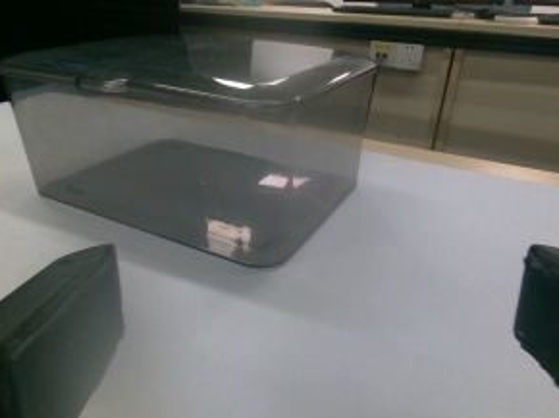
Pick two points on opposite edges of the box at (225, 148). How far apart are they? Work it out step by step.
True size ≈ 25.1 cm
Opposite edges: (18, 123), (357, 165)
Size in the image = √((357 - 18)² + (165 - 123)²) = 342 px
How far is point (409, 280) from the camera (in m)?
0.247
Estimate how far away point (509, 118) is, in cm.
134.3
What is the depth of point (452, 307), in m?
0.228
